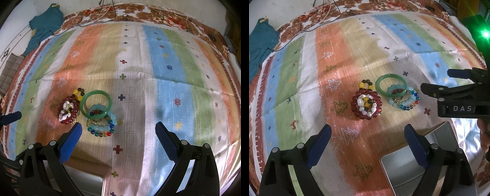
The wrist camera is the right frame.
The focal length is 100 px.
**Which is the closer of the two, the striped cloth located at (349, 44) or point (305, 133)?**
point (305, 133)

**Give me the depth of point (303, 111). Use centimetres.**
21.9 cm

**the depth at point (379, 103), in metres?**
0.216 m

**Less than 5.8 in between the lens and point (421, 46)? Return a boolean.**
false

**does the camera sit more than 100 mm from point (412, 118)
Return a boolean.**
true

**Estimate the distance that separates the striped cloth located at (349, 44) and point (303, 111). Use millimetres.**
263 mm

